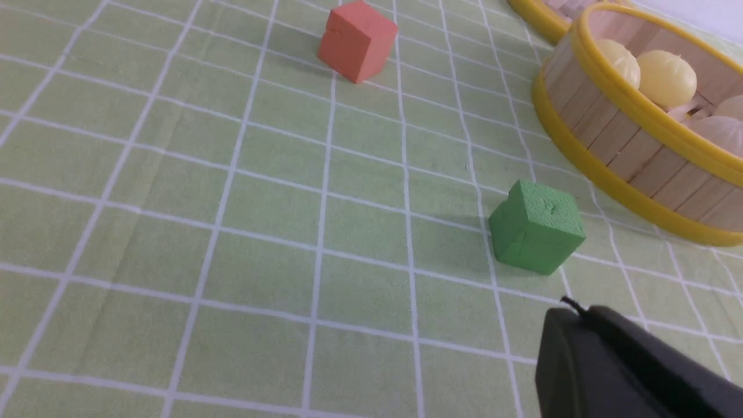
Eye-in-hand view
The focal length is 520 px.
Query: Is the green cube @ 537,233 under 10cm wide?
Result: Yep
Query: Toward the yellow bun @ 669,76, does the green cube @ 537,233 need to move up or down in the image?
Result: up
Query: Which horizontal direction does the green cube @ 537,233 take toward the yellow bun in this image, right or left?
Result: right
